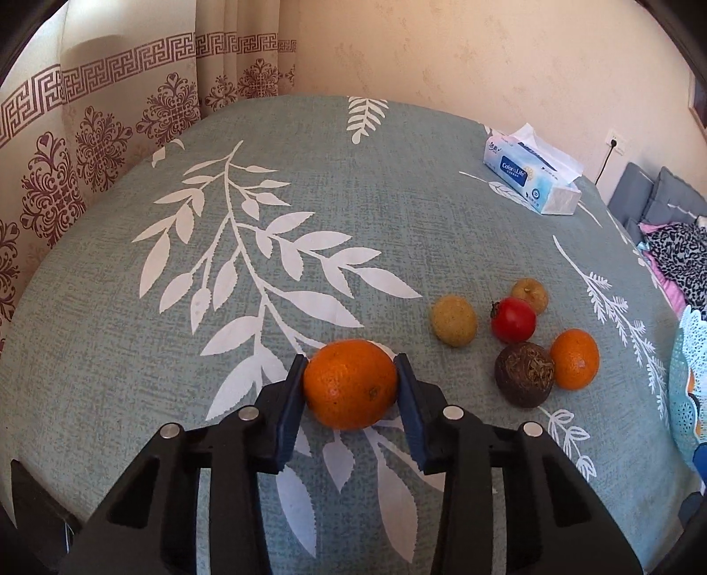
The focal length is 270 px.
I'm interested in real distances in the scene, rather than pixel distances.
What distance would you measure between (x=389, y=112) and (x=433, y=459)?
1.410 ft

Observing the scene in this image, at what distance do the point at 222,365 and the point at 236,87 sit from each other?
0.56 m

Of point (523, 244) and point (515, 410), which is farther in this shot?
point (523, 244)

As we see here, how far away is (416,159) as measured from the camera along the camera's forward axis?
282mm

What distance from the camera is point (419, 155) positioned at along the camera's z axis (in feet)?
0.95

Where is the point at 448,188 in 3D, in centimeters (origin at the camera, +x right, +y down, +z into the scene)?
(9.8, -10.4, 24.7)

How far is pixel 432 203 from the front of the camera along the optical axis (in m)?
0.23

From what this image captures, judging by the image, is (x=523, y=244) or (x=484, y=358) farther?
(x=523, y=244)

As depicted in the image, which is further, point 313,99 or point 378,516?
point 313,99

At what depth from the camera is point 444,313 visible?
5.33 inches

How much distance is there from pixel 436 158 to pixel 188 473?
0.35m

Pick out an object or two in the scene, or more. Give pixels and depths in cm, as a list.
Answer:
- leaf-patterned cloth (398, 212): 21.2 cm
- small orange (575, 365): 11.3 cm
- yellowish fruit (454, 321): 13.3 cm
- dark wrinkled fruit (525, 374): 11.5 cm
- large orange (349, 384): 9.4 cm
- red fruit (514, 320): 13.5 cm

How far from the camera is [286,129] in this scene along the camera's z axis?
306 millimetres

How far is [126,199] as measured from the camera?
0.602 ft

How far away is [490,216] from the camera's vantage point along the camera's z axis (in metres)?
0.23

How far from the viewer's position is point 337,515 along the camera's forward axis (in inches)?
3.36

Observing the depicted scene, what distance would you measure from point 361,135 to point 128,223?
28.4cm

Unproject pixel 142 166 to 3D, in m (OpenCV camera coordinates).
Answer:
(-0.243, -0.146, 0.222)
